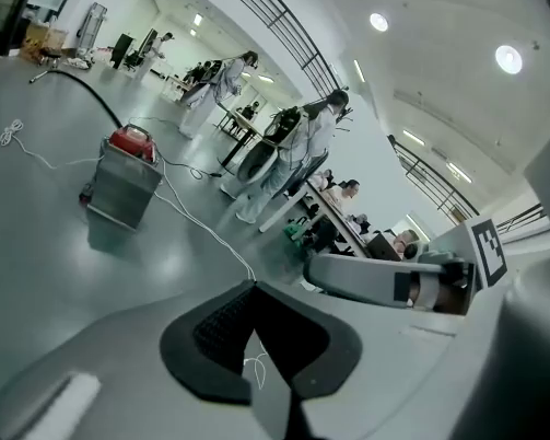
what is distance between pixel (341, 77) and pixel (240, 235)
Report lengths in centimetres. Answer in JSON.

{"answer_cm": 619.5}

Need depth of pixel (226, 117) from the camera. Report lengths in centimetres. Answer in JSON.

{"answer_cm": 416.2}

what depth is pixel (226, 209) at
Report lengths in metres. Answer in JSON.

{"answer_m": 1.620}

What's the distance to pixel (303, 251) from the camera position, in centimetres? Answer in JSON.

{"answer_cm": 233.4}

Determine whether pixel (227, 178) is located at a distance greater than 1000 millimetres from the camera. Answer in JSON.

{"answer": true}

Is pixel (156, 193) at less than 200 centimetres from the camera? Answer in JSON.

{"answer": true}

